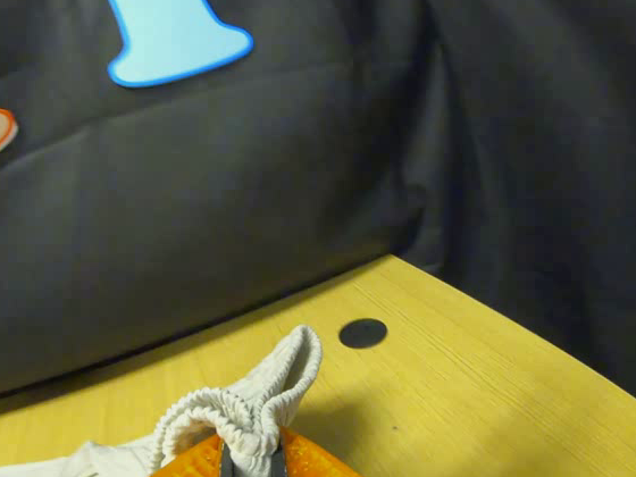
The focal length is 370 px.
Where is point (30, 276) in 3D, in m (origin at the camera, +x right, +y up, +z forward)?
(-0.333, -0.041, 0.326)

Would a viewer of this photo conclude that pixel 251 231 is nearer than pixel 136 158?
No

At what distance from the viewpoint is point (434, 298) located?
46.6 cm

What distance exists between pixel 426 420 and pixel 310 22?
54.7 centimetres

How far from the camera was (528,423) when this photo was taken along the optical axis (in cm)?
24.8

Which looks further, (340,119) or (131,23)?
(340,119)

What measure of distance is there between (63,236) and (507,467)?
1.683 feet

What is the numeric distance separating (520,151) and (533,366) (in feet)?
1.444

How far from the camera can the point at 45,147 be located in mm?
293

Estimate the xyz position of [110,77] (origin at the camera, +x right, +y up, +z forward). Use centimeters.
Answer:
(-21.0, 20.9, 31.4)

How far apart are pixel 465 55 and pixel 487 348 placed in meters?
0.562

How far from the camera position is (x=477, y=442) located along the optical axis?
9.62 inches

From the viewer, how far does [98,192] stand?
1.139 ft

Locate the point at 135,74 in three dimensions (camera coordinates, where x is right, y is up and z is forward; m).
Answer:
(-0.187, 0.215, 0.330)

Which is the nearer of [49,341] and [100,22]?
[100,22]

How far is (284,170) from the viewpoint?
1.515 feet

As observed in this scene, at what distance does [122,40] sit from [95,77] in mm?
59

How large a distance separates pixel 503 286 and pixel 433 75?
421 millimetres

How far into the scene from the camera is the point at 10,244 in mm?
299

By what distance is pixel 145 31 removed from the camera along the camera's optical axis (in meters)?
0.318

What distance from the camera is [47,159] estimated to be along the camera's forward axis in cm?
29.8
